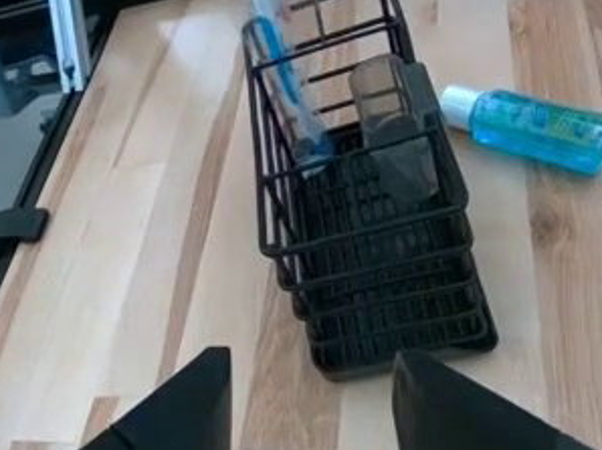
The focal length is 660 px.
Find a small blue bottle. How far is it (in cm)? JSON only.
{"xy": [562, 136], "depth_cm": 32.3}
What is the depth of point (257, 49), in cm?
29.5
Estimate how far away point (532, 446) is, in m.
0.069
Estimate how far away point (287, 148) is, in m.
0.357
